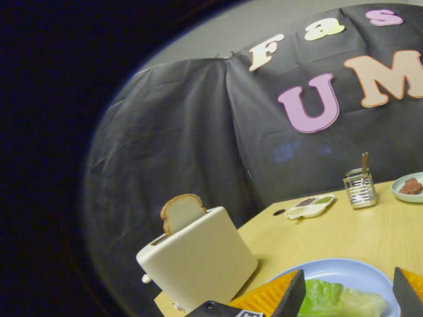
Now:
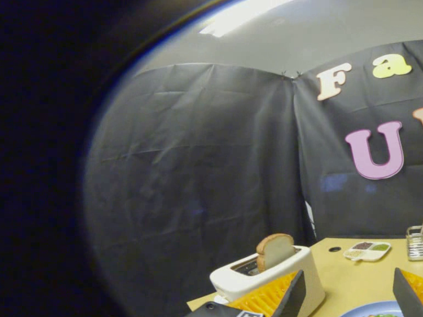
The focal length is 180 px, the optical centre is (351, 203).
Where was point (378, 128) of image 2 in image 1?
[310, 82]
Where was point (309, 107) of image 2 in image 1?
[241, 79]
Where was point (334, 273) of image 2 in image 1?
[274, 237]
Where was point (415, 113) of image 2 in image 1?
[346, 63]
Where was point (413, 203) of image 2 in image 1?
[357, 150]
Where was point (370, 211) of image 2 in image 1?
[311, 167]
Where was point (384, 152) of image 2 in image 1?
[318, 104]
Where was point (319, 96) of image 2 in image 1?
[251, 67]
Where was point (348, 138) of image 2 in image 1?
[280, 98]
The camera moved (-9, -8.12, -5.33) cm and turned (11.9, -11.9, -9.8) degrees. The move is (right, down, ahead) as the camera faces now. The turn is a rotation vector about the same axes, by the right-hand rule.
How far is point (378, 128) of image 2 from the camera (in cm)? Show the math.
Same point in image 1: (310, 82)
Lens distortion: too large to triangulate
Depth by eye ≈ 86.4 cm
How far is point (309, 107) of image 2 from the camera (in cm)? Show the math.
Same point in image 1: (241, 79)
Lens distortion: too large to triangulate
Depth by eye ≈ 103.2 cm
